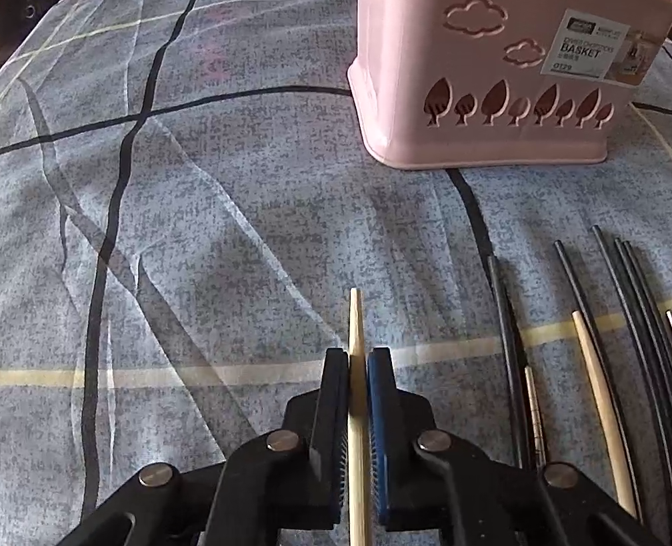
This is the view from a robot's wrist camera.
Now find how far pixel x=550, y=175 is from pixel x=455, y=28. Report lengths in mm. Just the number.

96

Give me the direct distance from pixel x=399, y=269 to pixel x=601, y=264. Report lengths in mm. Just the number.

97

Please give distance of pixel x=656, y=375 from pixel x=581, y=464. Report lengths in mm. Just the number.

56

